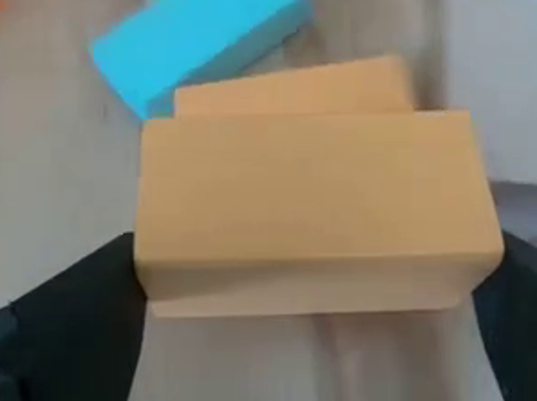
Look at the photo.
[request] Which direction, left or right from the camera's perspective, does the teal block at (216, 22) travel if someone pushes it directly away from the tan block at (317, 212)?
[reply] left
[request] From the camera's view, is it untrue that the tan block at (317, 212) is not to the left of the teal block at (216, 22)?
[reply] no
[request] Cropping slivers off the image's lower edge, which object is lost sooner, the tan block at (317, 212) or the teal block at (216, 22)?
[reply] the tan block
